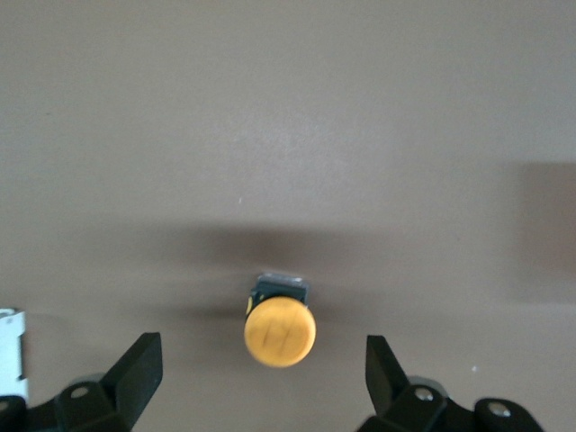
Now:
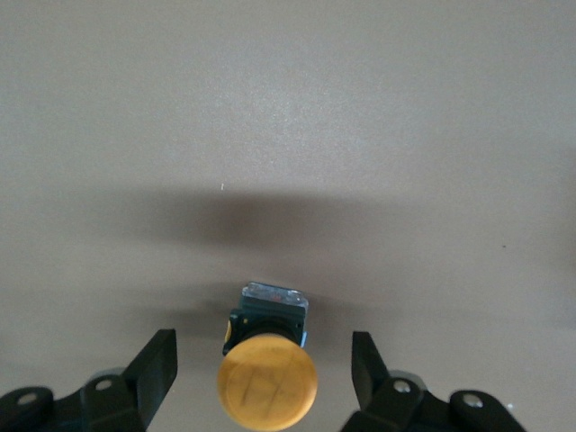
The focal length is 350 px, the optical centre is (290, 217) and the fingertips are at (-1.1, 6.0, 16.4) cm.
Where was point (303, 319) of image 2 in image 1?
[305, 295]
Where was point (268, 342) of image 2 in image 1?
[280, 301]
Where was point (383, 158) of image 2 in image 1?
[361, 175]
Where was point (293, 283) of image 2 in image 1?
[297, 272]
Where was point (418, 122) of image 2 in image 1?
[385, 147]
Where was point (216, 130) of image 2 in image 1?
[234, 158]
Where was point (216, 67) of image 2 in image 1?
[234, 112]
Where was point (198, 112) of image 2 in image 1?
[220, 145]
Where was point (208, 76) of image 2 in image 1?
[228, 118]
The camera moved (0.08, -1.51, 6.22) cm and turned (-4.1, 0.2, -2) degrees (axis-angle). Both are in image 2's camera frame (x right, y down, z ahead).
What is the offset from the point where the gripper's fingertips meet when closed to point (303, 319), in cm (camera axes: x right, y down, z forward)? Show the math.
In image 1: (305, 295)
Lens distortion: small
With the camera's turn undone = (305, 295) rotated by (4.1, -0.2, 2) degrees = (301, 270)
Shift in y = 270 − 319 = -49 px
Pixels from centre = 270 − 217 = 53 px
Depth = (focal length × move down − pixels from centre × move ahead) / shift = (350 × (-1.51) − 53 × 6.22) / (-49) = (-528.5 − 329.66) / (-49) = -858.16 / (-49) = 17.5 cm
Right of the camera = (x − centre x) × depth / focal length = (303 − 290) × 17.5 / 350 = 0.7 cm
Down from the camera = (y − centre y) × depth / focal length = (319 − 217) × 17.5 / 350 = 5.1 cm
Offset = (right, down, depth) − fingertips = (0.7, 5.1, 17.5) − (-1.1, 6.0, 16.4) = (1.8, -0.9, 1.1) cm
Between the fingers? maybe
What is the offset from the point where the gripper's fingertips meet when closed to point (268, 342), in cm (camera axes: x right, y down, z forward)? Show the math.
In image 1: (280, 301)
Lens distortion: small
With the camera's turn undone = (280, 301) rotated by (4.1, -0.2, 2) degrees = (276, 275)
Shift in y = 275 − 342 = -67 px
Pixels from centre = 275 − 217 = 58 px
Depth = (focal length × move down − pixels from centre × move ahead) / shift = (350 × (-1.51) − 58 × 6.22) / (-67) = (-528.5 − 360.76) / (-67) = -889.26 / (-67) = 13.3 cm
Right of the camera = (x − centre x) × depth / focal length = (268 − 290) × 13.3 / 350 = -0.8 cm
Down from the camera = (y − centre y) × depth / focal length = (342 − 217) × 13.3 / 350 = 4.8 cm
Offset = (right, down, depth) − fingertips = (-0.8, 4.8, 13.3) − (-1.1, 6.0, 16.4) = (0.3, -1.2, -3.1) cm
Between the fingers? maybe
